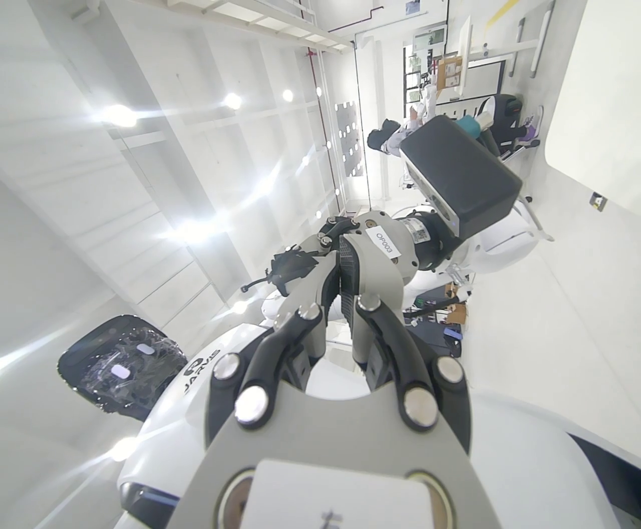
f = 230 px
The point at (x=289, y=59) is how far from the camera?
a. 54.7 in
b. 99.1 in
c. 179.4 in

c. 179.4 in

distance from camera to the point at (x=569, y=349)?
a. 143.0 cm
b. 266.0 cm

a. 143.0 cm

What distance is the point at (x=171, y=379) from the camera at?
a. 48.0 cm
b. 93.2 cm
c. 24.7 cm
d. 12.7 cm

a. 48.0 cm

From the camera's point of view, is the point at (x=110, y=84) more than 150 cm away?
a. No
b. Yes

b. Yes

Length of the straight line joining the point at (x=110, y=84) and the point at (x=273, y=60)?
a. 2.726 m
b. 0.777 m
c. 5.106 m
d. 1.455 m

a. 2.726 m

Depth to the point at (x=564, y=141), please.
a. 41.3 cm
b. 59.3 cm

a. 41.3 cm

